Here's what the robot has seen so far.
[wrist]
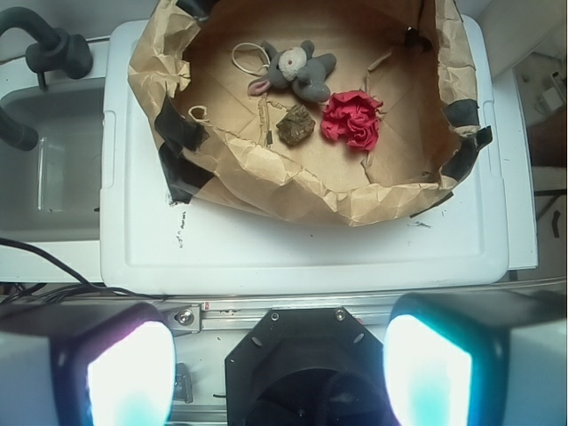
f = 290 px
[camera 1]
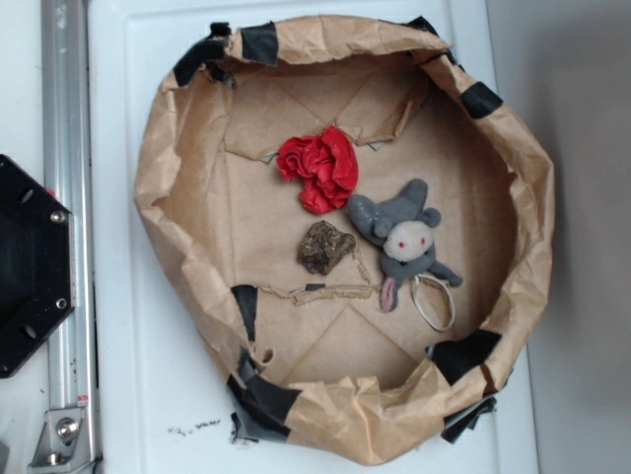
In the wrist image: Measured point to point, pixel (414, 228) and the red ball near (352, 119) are 5.0 in apart.
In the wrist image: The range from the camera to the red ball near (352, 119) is 11.0 in.
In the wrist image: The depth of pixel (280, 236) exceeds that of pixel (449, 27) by 3.7 in.
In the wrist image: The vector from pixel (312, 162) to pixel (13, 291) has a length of 14.5 in.
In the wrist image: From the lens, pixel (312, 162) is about 11.5 in away.
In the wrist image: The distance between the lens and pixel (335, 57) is 11.5 in.
